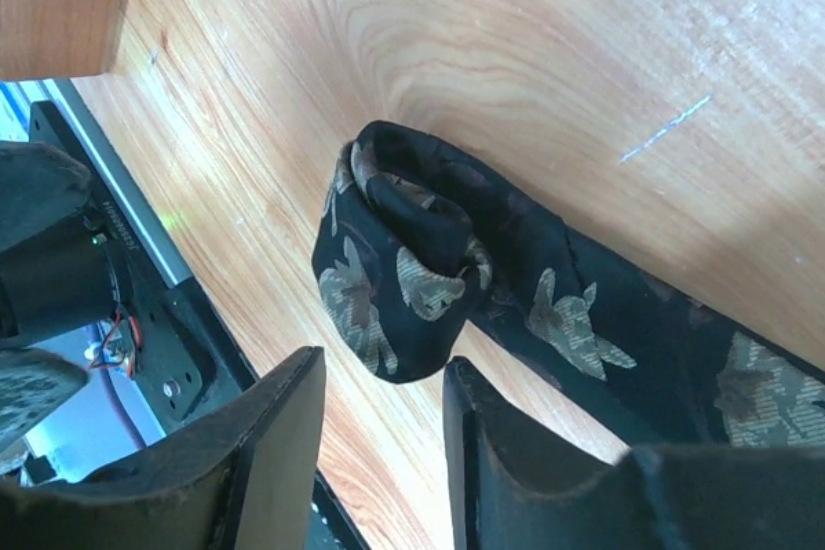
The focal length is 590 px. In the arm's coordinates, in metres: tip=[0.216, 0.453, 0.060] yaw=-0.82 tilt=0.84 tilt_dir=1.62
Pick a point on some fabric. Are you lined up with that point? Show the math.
Fabric: pixel (445, 252)
Going straight down, the gripper lands at: (380, 361)
Gap right in the picture ≈ 0.014 m
Gap up in the picture ≈ 0.029 m
Picture right, in the arm's axes = (cos(yaw), sin(yaw)) = (cos(-0.82), sin(-0.82)) = (0.682, -0.731)
Picture up, in the arm's axes = (-sin(yaw), cos(yaw)) = (0.731, 0.682)
Move = gap right × picture right + gap up × picture up = 0.014 × (0.682, -0.731) + 0.029 × (0.731, 0.682) = (0.031, 0.010) m
New position = tip + move = (0.216, 0.453) + (0.031, 0.010) = (0.247, 0.463) m
Distance to move = √(0.031² + 0.010²) = 0.033 m
Lined up (within 0.02 m)? 0.033 ≥ 0.02, so no
